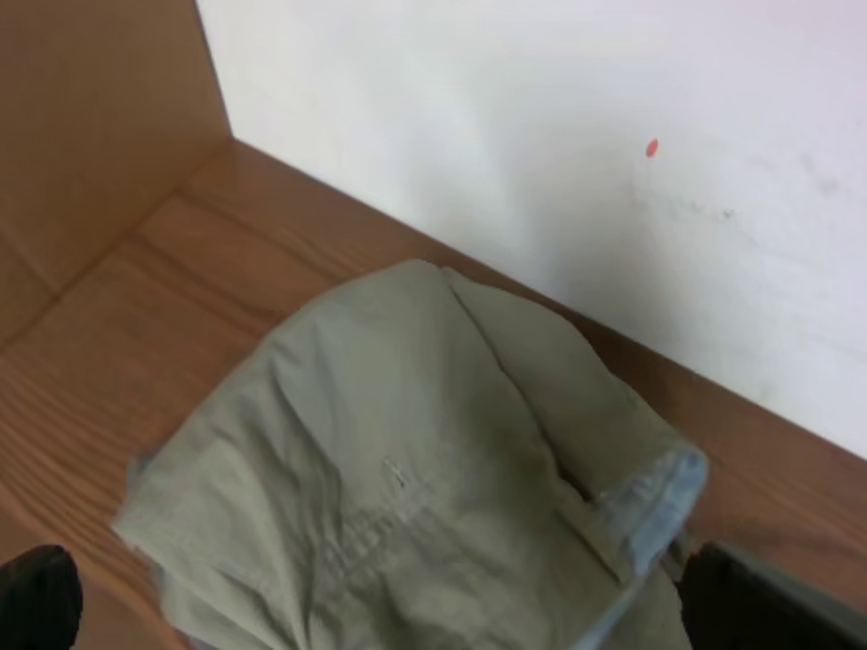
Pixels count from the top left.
Input: What lateral offset do the fingertips have to make up to be aligned with the cloth seen at column 394, row 510?
Output: Probably 0.2 inches to the right.
Input: What's the range from the camera to the cloth seen at column 394, row 510?
Output: Close to 14.6 inches.
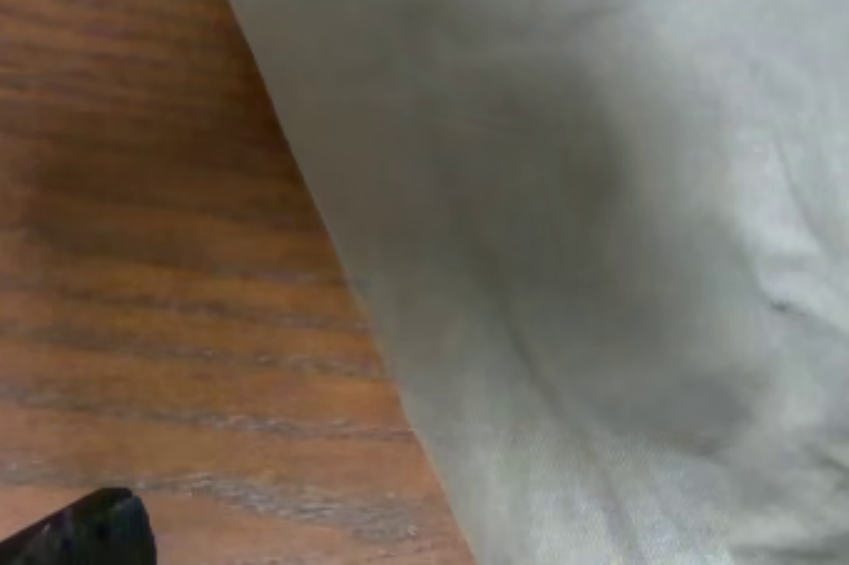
Input: What lateral offset do the fingertips have to make up to be aligned with the cloth seen at column 792, row 252?
Output: Probably 3.2 inches to the right.
Input: What's the range from the camera to the cloth seen at column 792, row 252?
Output: Close to 9.9 inches.
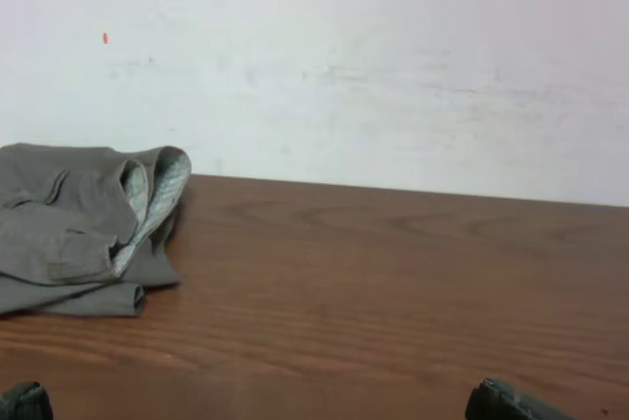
Input: What lateral offset do the fingertips have to make up to be aligned with the cloth seen at column 29, row 230?
Output: Probably 7.4 inches to the left.
Input: What's the range from the camera to the cloth seen at column 29, row 230?
Output: Close to 14.0 inches.
